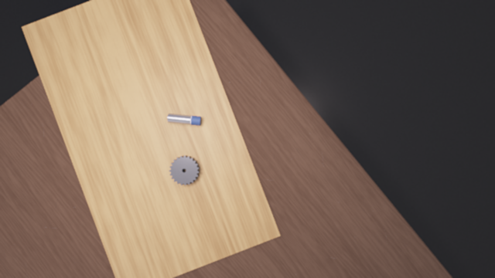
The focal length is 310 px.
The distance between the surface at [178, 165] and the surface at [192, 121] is 3 in.
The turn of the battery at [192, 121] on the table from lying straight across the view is 6°.
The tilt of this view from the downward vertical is 1°.
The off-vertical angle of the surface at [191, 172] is 89°.
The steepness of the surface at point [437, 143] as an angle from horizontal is 0°.
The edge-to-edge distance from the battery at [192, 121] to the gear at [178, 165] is 2 in.
